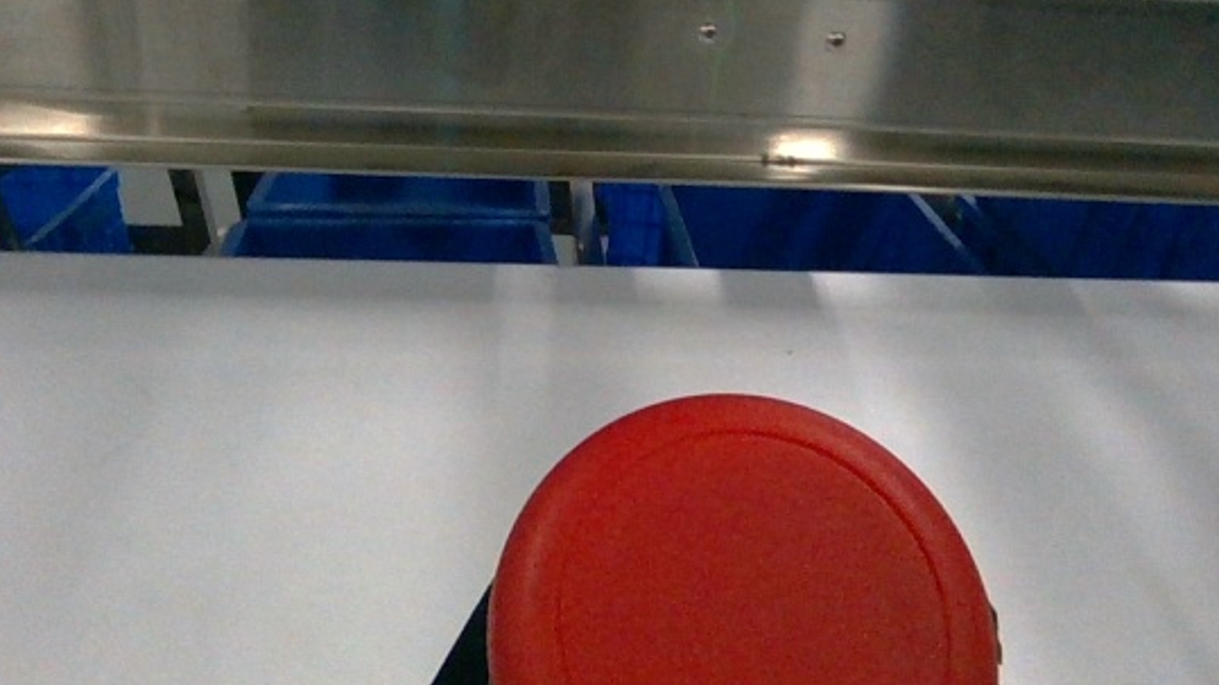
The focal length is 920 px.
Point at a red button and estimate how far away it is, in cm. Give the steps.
Location: (745, 636)
Endpoints: (489, 643), (998, 643)
Span in pixels = 998 - 489 = 509 px
Real span: about 3.7 cm
Depth = focal length * real span / span in pixels = 920 * 3.7 / 509 = 6.7 cm
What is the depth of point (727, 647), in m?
0.07
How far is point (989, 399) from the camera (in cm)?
46.4
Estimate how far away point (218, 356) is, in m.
0.45
